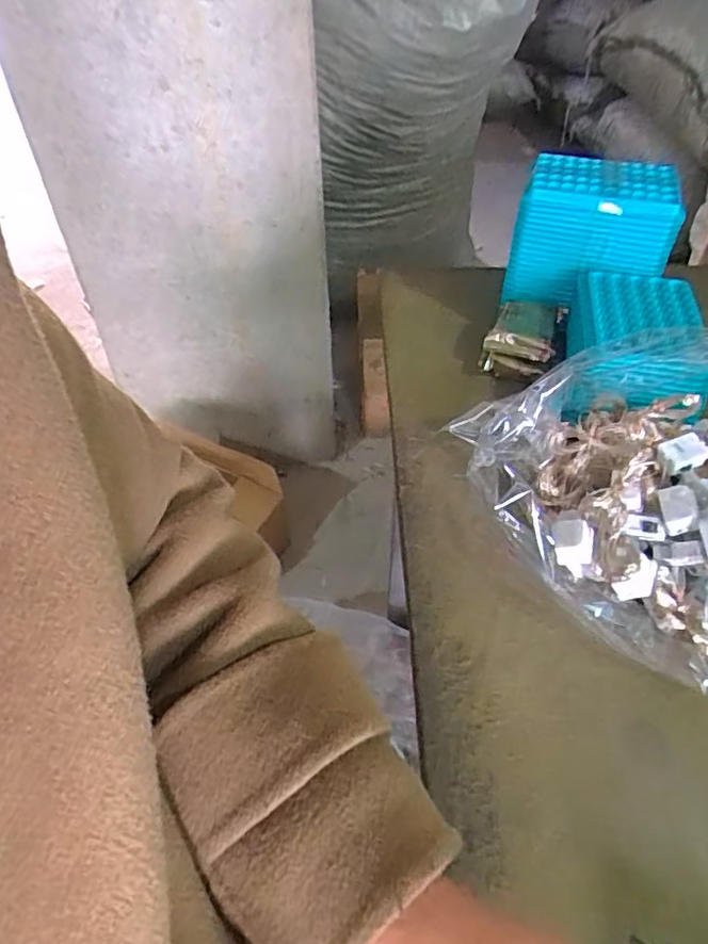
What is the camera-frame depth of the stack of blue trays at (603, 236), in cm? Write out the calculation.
Opposite edges: (512, 229), (680, 228)
True size parallel to the image plane ≈ 15.1 cm
Apparent size = √((680 - 512)² + (229 - 228)²) = 168 px
Focal length ≈ 620 px
Depth = focal length × true size / apparent size = 620 × 15.1 / 168 = 55.7 cm
